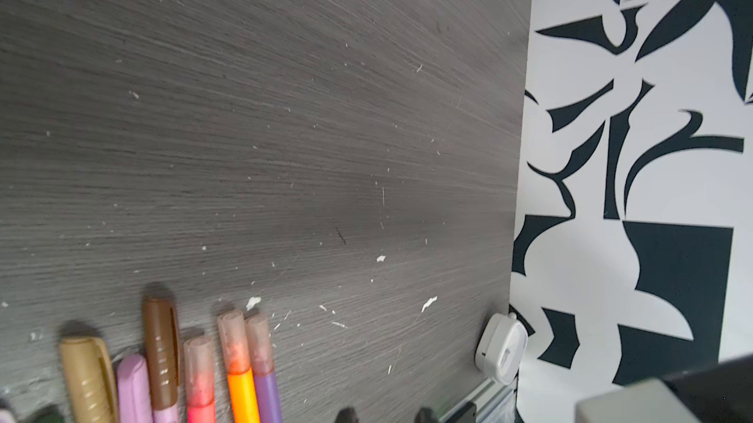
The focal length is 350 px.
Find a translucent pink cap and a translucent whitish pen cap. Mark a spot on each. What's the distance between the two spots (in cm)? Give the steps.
Translucent pink cap: at (131, 372), depth ~ 17.6 cm
Translucent whitish pen cap: at (198, 351), depth ~ 20.4 cm
Difference in the image plane ~ 1.9 cm
Depth difference = 20.4 - 17.6 = 2.8 cm
Straight-line distance = sqrt(difference in the image plane**2 + depth difference**2) = sqrt(1.9**2 + 2.8**2) = 3.4 cm
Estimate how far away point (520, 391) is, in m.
0.700
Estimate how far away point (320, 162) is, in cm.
27.5
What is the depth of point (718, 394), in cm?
7.4
